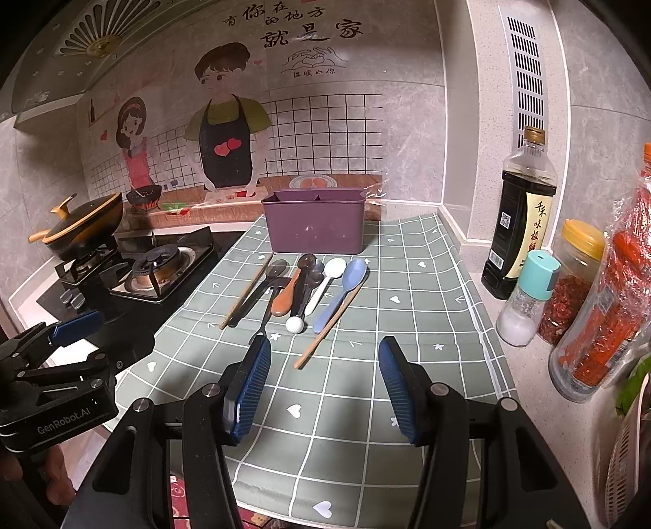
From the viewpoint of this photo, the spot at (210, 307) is 14.3 inches away.
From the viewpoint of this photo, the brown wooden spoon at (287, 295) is 14.5 inches away.
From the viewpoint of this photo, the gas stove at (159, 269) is 16.3 inches away.
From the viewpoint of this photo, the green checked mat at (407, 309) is 13.1 inches away.
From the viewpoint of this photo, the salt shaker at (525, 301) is 8.9 inches away.
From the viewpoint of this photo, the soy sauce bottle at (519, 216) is 10.1 inches away.
